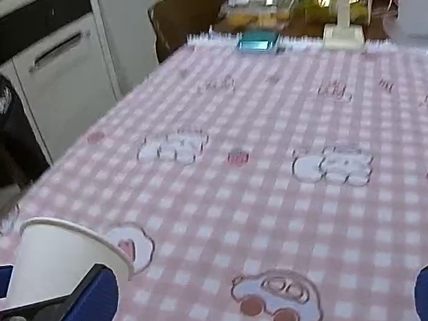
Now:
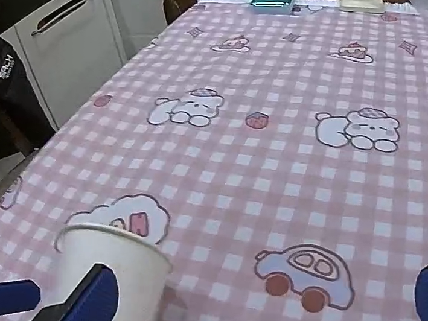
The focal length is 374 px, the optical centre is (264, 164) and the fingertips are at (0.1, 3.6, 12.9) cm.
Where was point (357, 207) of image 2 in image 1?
[328, 235]
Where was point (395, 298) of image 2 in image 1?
[362, 317]
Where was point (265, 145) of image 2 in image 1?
[245, 180]
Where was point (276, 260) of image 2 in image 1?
[251, 285]
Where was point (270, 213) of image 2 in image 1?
[247, 242]
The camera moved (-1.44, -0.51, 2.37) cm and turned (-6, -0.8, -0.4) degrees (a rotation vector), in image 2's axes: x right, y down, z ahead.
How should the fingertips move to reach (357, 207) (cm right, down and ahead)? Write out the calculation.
In image 1: (328, 235)
Lens distortion: small
Corrected for the turn = (328, 235) rotated by (6, 0.8, 0.4) degrees = (332, 196)
Disparity in x = 332 - 357 = -25 px
Pixels from centre = 332 - 264 = 68 px
Depth = (focal length · move right - pixels from centre · move ahead) / disparity = (374 · (-1.44) - 68 · 2.37) / (-25) = (-538.56 - 161.16) / (-25) = -699.72 / (-25) = 28.0 cm
Right of the camera ≈ 7.1 cm
Down from the camera ≈ 3.3 cm
Offset = (right, down, depth) - fingertips = (7.1, 3.3, 28.0) - (0.1, 3.6, 12.9) = (7.0, -0.3, 15.1) cm
Between the fingers? no
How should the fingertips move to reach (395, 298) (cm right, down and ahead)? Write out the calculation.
In image 1: (362, 317)
Lens distortion: too large to triangulate
Estimated depth ≈ 21.5 cm
Right of the camera ≈ 8.2 cm
Down from the camera ≈ 8.5 cm
Offset = (right, down, depth) - fingertips = (8.2, 8.5, 21.5) - (0.1, 3.6, 12.9) = (8.1, 4.9, 8.6) cm
Between the fingers? no
